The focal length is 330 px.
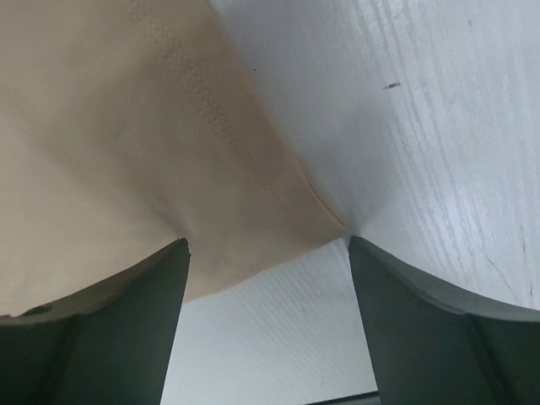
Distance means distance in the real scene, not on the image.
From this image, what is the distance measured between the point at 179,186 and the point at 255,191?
3.3 centimetres

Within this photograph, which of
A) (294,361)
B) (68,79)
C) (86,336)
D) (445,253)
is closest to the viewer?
(86,336)

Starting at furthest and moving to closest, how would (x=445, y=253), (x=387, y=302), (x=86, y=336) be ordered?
(x=445, y=253) → (x=387, y=302) → (x=86, y=336)

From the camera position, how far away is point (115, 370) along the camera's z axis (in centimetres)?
7.9

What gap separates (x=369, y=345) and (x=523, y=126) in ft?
0.317

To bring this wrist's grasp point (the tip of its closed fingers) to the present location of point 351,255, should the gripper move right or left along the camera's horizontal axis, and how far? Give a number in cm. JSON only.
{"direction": "right", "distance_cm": 3.7}

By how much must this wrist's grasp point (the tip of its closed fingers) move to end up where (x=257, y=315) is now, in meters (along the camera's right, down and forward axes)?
(-0.006, 0.043, 0.033)

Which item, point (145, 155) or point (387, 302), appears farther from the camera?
point (145, 155)

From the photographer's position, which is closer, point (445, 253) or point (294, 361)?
point (445, 253)

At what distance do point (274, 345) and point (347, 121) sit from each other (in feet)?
0.456

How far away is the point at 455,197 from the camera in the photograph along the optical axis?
13.4cm

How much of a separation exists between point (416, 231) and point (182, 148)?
0.106 m

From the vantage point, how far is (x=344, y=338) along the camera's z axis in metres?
0.188

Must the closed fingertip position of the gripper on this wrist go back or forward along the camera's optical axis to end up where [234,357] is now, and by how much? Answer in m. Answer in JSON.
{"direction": "forward", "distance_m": 0.056}

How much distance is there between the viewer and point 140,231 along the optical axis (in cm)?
15.6

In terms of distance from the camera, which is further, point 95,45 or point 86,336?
point 95,45

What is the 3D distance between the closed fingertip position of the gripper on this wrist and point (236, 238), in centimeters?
1.6

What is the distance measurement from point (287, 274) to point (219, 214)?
0.046 m

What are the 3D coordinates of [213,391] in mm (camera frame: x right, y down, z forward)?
(-40, 130, 230)

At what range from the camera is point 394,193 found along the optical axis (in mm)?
135

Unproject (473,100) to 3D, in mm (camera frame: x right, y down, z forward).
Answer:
(71, -37, 113)

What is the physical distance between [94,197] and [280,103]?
0.308 ft

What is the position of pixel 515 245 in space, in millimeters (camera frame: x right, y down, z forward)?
(108, 17, 144)

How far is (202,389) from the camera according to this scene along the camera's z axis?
9.05 inches

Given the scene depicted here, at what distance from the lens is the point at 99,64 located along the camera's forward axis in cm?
11.7

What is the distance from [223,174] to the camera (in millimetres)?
137

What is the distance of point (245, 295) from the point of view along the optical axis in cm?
17.4
